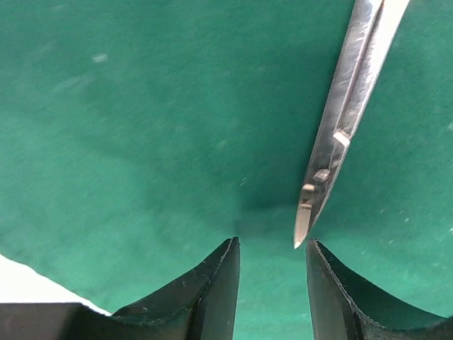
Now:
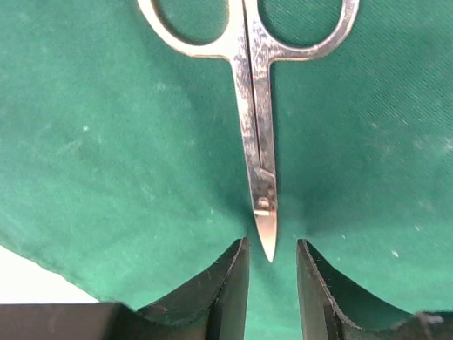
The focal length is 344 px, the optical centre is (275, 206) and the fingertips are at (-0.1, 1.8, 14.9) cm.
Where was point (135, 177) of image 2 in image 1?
[156, 133]
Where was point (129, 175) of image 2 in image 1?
[148, 130]
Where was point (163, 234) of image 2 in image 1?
[174, 211]
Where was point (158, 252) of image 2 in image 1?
[161, 234]
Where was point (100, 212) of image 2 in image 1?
[94, 183]
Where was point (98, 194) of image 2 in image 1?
[97, 156]
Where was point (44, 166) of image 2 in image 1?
[33, 108]
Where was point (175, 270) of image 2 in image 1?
[178, 257]
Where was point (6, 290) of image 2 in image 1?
out of view
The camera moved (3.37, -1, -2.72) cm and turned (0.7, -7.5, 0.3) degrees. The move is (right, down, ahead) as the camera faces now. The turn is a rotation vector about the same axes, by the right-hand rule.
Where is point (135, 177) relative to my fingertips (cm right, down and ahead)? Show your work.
In image 1: (156, 133)
Lens distortion: small
Without the rotation = (156, 133) rotated by (-0.7, 7.5, -0.3) degrees = (204, 140)
Shift in x = 204 − 135 = 69 px
Pixels from centre = 204 − 275 = -71 px
Depth = (focal length × move right − pixels from centre × move ahead) / shift = (344 × 3.37 − (-71) × (-2.72)) / 69 = (1159.28 − 193.12) / 69 = 966.16 / 69 = 14.0 cm
Right of the camera = (x − centre x) × depth / focal length = (135 − 275) × 14.0 / 344 = -5.7 cm
Down from the camera = (y − centre y) × depth / focal length = (177 − 206) × 14.0 / 344 = -1.2 cm
From the fingertips = (right, down, depth) − fingertips = (-5.7, -1.2, 14.0) − (-0.1, 1.8, 14.9) = (-5.6, -3.0, -0.9) cm
Would the fingertips close on that exact spot? no
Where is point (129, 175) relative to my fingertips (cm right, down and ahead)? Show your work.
In image 1: (148, 130)
Lens distortion: small
Without the rotation = (148, 130) rotated by (-0.7, 7.5, -0.3) degrees = (197, 138)
Shift in x = 197 − 129 = 68 px
Pixels from centre = 197 − 275 = -78 px
Depth = (focal length × move right − pixels from centre × move ahead) / shift = (344 × 3.37 − (-78) × (-2.72)) / 68 = (1159.28 − 212.16) / 68 = 947.12 / 68 = 13.9 cm
Right of the camera = (x − centre x) × depth / focal length = (129 − 275) × 13.9 / 344 = -5.9 cm
Down from the camera = (y − centre y) × depth / focal length = (175 − 206) × 13.9 / 344 = -1.3 cm
From the fingertips = (right, down, depth) − fingertips = (-5.9, -1.3, 13.9) − (-0.1, 1.8, 14.9) = (-5.8, -3.1, -1.0) cm
Would the fingertips close on that exact spot? no
